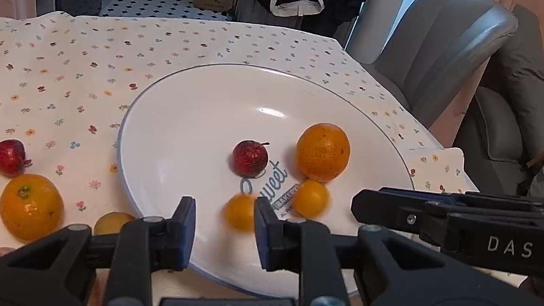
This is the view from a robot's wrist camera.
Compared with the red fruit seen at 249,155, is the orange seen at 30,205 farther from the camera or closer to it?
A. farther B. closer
B.

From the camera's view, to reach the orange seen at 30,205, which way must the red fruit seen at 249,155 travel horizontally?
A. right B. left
B.

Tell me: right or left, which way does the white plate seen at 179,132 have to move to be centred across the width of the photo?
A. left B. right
B.

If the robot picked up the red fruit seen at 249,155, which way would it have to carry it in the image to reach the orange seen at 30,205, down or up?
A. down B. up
A.

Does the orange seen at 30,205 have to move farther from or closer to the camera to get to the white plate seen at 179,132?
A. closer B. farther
B.

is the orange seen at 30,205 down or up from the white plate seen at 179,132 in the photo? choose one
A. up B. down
B.

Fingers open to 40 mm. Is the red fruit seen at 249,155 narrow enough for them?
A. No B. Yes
B.

